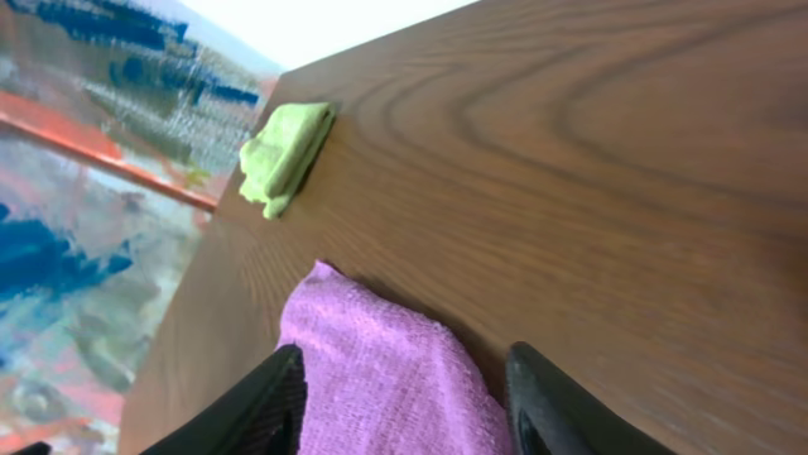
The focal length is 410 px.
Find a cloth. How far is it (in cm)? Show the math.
Position in the image: (279, 152)
Edges: (251, 202), (305, 103)
Size in the image = sqrt((305 - 251)**2 + (202 - 103)**2) = 113 px
Physical size ~ 14.4 cm
Distance = focal length * physical size / size in the image = 410 * 14.4 / 113 = 52.2 cm
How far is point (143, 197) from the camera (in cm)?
107.0
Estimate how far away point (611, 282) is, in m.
0.16
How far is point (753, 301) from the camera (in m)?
0.12
